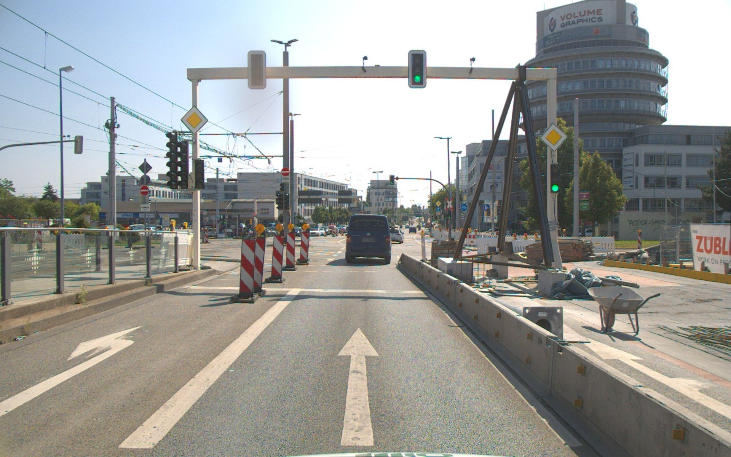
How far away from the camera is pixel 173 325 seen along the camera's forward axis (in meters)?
9.25

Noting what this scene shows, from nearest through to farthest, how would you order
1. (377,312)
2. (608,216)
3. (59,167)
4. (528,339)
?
(528,339) < (377,312) < (59,167) < (608,216)

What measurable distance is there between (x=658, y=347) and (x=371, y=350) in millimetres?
4040

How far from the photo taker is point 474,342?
818cm

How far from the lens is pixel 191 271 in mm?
16702

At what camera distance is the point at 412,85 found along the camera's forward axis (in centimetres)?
1793

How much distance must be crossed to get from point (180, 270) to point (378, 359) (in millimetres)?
11235

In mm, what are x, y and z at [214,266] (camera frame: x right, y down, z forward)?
(-5211, 1330, 20382)

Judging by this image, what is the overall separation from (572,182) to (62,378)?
58479 mm

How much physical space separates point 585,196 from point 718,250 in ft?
110

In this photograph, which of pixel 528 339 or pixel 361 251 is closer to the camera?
pixel 528 339

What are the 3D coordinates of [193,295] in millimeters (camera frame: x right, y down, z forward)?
(-3804, 1442, 13171)

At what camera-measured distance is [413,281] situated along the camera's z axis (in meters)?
17.1

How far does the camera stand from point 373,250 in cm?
2440

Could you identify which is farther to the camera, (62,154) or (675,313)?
(62,154)

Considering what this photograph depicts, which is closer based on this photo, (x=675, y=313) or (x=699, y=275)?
(x=675, y=313)

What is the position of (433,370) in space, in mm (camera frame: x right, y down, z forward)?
(669, 1501, 6639)

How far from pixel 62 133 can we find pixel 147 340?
41.9 meters

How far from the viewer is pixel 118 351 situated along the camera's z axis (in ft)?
24.1

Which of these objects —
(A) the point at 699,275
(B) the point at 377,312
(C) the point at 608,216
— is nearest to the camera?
(B) the point at 377,312

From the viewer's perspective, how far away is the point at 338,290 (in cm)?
1457

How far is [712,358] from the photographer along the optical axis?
773 cm

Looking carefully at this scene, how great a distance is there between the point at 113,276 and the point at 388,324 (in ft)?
26.5
